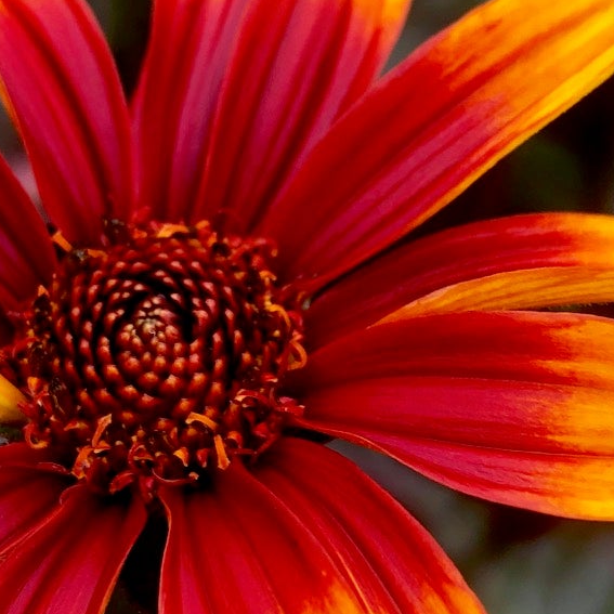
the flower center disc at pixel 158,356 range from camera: 136 mm
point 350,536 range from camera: 124 mm
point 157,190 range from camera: 145 mm
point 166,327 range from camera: 136 mm
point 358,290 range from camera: 138 mm
